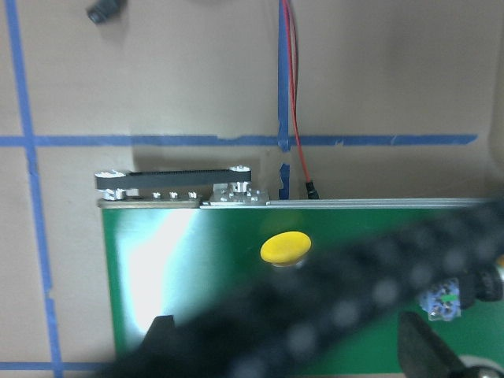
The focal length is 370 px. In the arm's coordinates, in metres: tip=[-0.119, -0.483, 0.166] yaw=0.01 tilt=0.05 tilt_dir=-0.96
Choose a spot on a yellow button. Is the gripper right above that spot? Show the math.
Yellow button: pixel (286, 248)
Where the gripper would land: (266, 237)
Gap right in the picture: about 0.015 m
Gap up in the picture: about -0.009 m
Picture right, in the arm's axes = (cos(yaw), sin(yaw)) = (cos(0.01), sin(0.01)) = (1.000, 0.010)
Picture up, in the arm's axes = (-sin(yaw), cos(yaw)) = (-0.010, 1.000)
Move = gap right * picture right + gap up * picture up = 0.015 * (1.000, 0.010) + (-0.009) * (-0.010, 1.000) = (0.015, -0.009) m
New position = tip + move = (-0.119, -0.483) + (0.015, -0.009) = (-0.104, -0.492) m
Distance to move = sqrt(0.015^2 + (-0.009)^2) = 0.017 m
Lined up (within 0.02 m)? 0.017 < 0.02, so yes
